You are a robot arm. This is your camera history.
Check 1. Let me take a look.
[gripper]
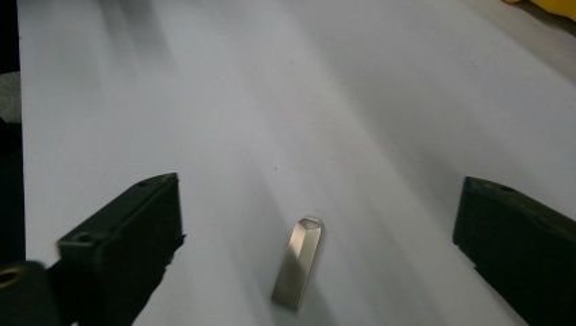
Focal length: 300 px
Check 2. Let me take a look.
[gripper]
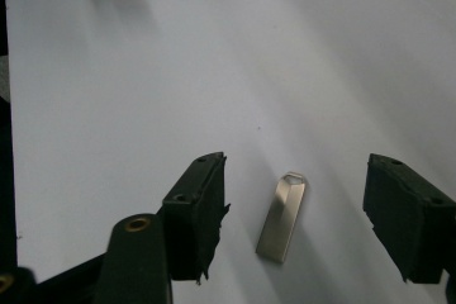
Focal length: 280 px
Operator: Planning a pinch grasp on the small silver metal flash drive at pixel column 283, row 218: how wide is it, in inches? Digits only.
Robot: 0.5
